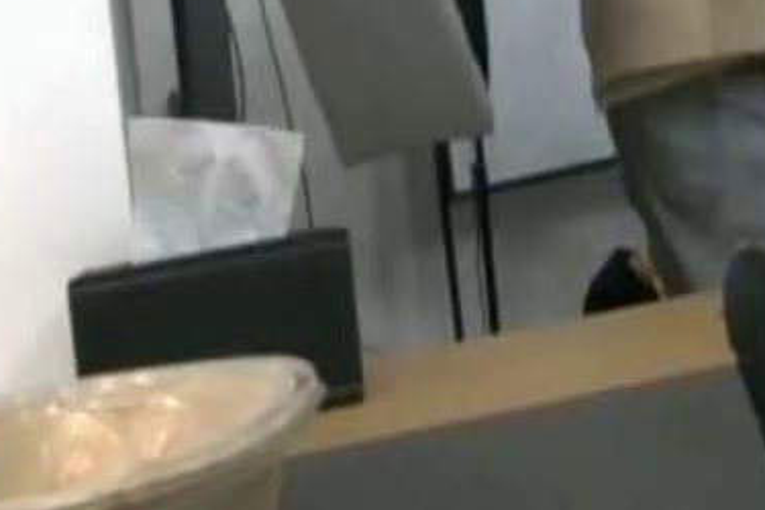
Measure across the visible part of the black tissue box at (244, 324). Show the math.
Actual size ≈ 19.2 cm
Edge pixels: (74, 343), (356, 313)
Size in the image = √((356 - 74)² + (343 - 313)²) = 284 px
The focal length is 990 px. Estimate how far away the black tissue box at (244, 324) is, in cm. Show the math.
Distance = focal length · actual size / size in the image = 990 · 19.2 / 284 = 66.9 cm
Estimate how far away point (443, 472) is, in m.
0.491
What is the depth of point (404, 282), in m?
3.004
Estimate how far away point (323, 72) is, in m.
2.291
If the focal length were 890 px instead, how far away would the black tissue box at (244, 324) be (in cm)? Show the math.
Distance = focal length · actual size / size in the image = 890 · 19.2 / 284 = 60.2 cm
